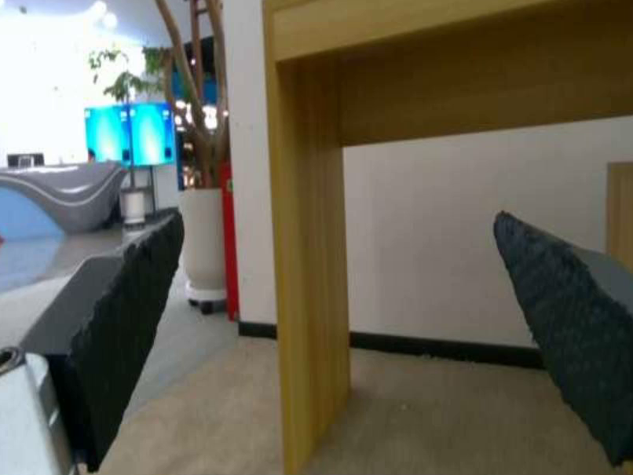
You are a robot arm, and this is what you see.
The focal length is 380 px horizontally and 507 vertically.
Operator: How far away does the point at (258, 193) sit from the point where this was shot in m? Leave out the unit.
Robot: 1.50
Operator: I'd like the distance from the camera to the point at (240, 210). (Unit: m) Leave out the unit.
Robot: 1.54
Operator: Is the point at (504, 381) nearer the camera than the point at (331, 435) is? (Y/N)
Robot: N.
